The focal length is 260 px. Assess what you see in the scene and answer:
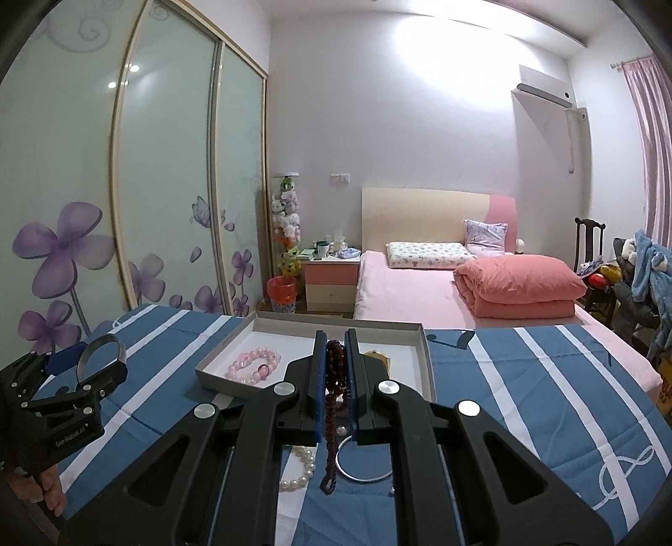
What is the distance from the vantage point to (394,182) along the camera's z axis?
2.130 metres

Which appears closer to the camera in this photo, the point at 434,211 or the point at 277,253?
the point at 434,211

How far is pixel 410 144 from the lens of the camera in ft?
6.604

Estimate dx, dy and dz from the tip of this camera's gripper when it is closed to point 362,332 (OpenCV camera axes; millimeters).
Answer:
(47, 71, 330)

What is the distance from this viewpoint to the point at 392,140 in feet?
6.643

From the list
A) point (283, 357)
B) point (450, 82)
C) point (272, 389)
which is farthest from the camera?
point (450, 82)

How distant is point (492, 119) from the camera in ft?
5.899

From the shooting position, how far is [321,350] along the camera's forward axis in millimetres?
104

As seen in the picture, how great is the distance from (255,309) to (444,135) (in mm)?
2279

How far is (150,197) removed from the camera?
965 millimetres

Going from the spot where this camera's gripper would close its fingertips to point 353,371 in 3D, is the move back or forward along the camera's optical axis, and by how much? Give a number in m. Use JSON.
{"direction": "back", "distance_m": 0.037}

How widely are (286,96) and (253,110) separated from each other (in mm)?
390

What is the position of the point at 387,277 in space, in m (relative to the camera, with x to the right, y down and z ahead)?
(0.338, 0.031, 1.670)

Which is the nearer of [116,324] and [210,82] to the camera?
[116,324]

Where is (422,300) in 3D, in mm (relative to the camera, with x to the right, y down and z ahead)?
(464, 151, 1329)

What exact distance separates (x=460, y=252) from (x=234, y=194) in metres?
1.762

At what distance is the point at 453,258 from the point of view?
5.740ft

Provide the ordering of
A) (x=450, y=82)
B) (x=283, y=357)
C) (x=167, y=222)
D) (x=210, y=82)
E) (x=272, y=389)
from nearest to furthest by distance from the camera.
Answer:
(x=272, y=389), (x=283, y=357), (x=167, y=222), (x=210, y=82), (x=450, y=82)

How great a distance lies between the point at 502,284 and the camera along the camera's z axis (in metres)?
1.023

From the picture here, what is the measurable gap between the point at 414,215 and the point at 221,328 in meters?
1.956

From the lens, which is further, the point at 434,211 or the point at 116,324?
the point at 434,211

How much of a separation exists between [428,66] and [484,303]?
2.198 m

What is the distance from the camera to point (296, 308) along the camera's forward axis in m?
2.236

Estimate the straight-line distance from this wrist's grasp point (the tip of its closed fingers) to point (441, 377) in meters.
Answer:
0.292

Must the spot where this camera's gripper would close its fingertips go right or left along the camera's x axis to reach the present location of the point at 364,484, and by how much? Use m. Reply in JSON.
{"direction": "right", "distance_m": 0.027}

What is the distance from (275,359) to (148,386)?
0.222 m

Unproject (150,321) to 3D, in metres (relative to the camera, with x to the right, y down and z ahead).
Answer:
(-0.452, 0.120, 0.505)
